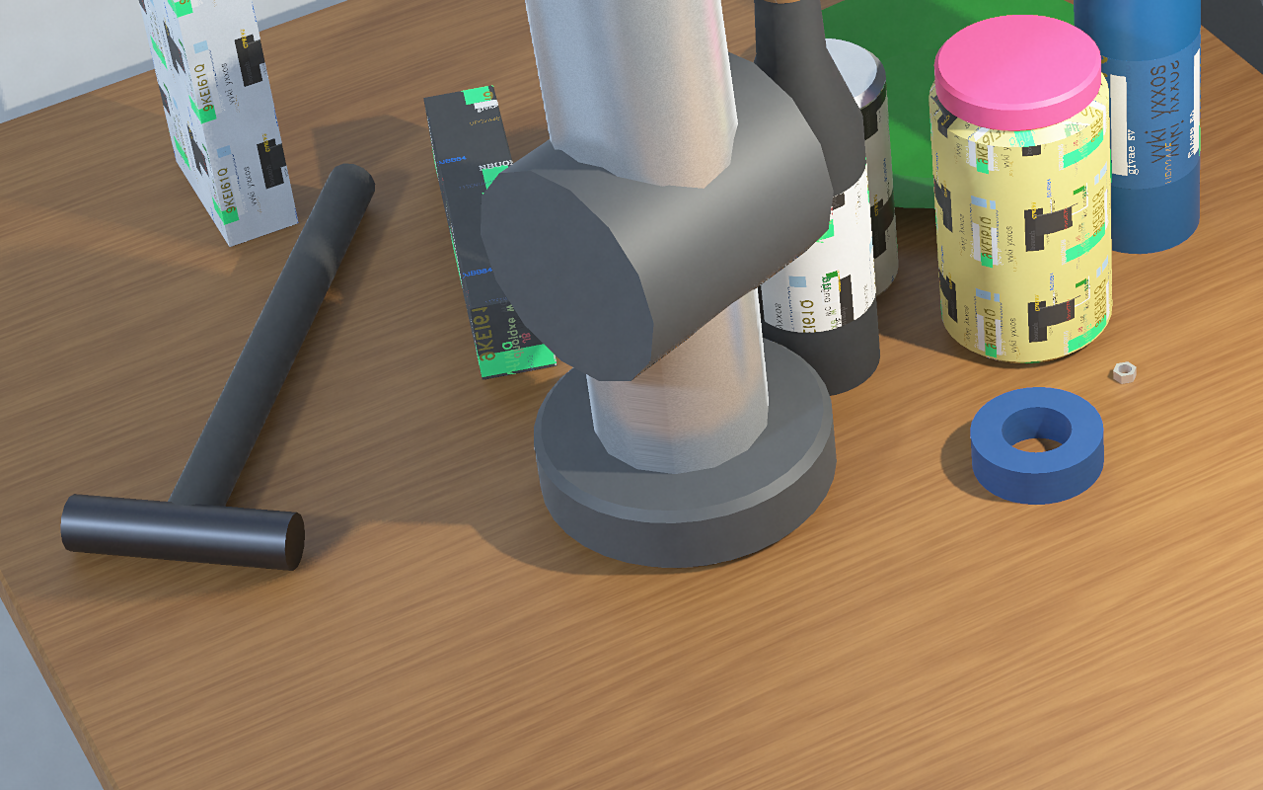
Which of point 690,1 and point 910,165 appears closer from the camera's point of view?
point 690,1

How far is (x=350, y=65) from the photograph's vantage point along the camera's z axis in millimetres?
1871

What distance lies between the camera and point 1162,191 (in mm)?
1646

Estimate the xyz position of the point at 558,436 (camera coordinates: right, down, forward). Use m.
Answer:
(-0.033, 0.019, 1.554)

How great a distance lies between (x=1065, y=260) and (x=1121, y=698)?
23.3 cm

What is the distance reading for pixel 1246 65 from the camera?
5.848 ft

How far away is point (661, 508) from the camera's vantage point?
1.51 meters

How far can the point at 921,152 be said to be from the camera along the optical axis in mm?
1746

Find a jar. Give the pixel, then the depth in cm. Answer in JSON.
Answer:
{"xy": [1022, 188], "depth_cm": 154.0}

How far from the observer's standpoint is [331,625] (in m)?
1.52

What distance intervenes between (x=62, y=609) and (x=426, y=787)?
217 mm

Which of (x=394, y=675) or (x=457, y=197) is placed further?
(x=457, y=197)

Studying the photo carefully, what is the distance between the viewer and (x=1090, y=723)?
4.685 ft

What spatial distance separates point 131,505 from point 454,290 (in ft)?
0.74

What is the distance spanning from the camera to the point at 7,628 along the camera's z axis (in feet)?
7.01

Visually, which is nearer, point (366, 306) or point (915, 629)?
point (915, 629)

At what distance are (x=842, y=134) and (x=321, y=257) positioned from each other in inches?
12.17

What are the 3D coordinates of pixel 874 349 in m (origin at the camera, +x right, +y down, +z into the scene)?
(0.116, -0.022, 1.614)
